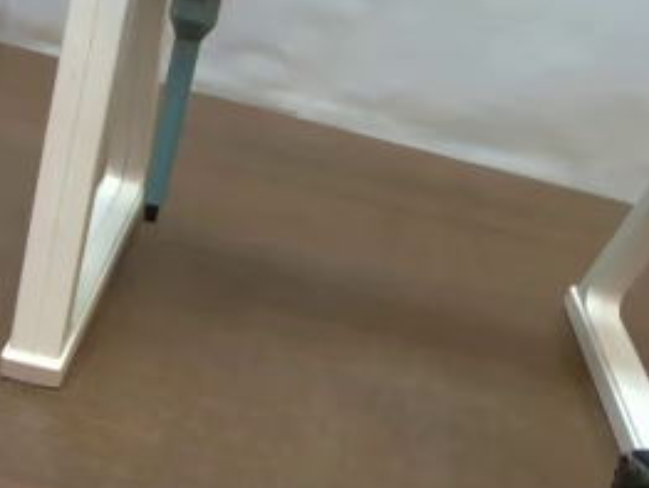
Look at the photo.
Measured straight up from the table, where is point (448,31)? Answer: About 3.6 inches
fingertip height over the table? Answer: About 7.0 inches
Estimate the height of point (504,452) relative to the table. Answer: About 0.0 inches
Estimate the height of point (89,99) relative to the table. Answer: About 4.7 inches
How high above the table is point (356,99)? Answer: About 1.0 inches
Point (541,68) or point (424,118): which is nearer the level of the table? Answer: Point (424,118)
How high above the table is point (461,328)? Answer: About 0.0 inches
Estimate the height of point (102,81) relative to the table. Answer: About 5.0 inches
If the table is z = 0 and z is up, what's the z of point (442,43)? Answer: About 3.2 inches
